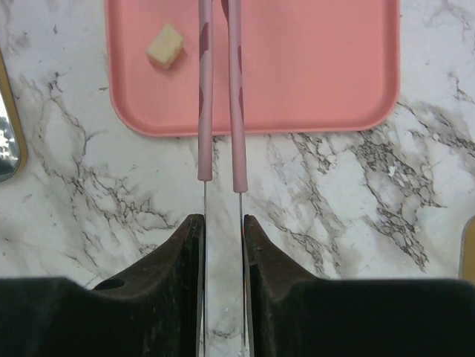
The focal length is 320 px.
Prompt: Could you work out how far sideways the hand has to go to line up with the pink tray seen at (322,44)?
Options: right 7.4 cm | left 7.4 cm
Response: right 7.4 cm

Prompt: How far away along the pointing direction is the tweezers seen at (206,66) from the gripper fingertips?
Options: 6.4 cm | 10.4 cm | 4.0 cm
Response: 4.0 cm

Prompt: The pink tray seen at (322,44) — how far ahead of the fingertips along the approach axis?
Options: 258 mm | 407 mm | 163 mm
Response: 163 mm

